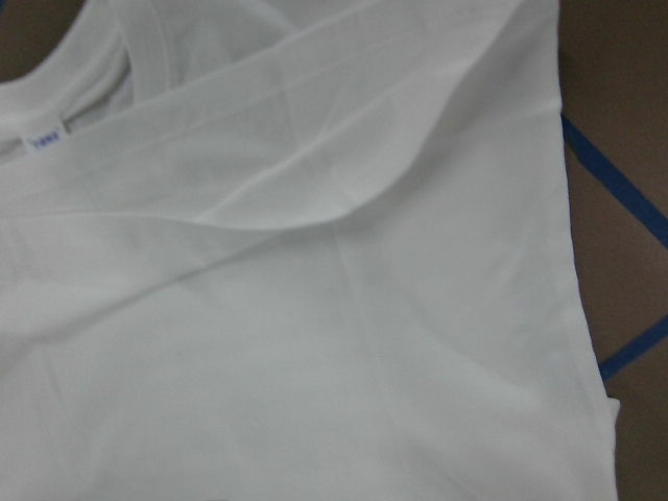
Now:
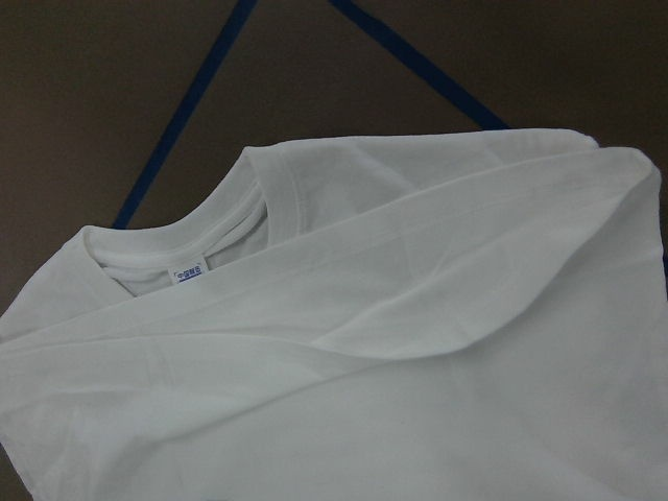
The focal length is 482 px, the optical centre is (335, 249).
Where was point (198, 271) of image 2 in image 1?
[56, 138]
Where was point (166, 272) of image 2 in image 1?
[20, 141]
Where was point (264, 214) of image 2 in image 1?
[127, 65]
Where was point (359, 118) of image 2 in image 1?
out of view
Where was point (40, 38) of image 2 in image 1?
out of view
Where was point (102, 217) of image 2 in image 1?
out of view
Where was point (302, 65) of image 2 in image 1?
out of view
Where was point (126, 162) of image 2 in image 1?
out of view
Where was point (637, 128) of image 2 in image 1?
out of view
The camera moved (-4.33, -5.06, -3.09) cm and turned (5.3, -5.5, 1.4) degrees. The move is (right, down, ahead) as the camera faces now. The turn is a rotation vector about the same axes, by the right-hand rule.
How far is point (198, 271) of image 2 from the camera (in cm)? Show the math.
In image 1: (56, 138)
Lens distortion: small
Corrected for the turn = (56, 138) rotated by (-5.3, 5.5, -1.4) degrees = (117, 194)
Parallax in x = 117 − 198 = -81 px
Pixels from centre = 117 − 335 = -218 px
Depth = (focal length × move right − pixels from centre × move ahead) ÷ parallax = (482 × (-4.33) − (-218) × (-3.09)) ÷ (-81) = (-2087.06 − 673.62) ÷ (-81) = -2760.68 ÷ (-81) = 34.1 cm
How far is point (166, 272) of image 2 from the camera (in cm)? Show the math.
In image 1: (20, 141)
Lens distortion: small
Corrected for the turn = (20, 141) rotated by (-5.3, 5.5, -1.4) degrees = (85, 198)
Parallax in x = 85 − 166 = -81 px
Pixels from centre = 85 − 335 = -250 px
Depth = (focal length × move right − pixels from centre × move ahead) ÷ parallax = (482 × (-4.33) − (-250) × (-3.09)) ÷ (-81) = (-2087.06 − 772.5) ÷ (-81) = -2859.56 ÷ (-81) = 35.3 cm
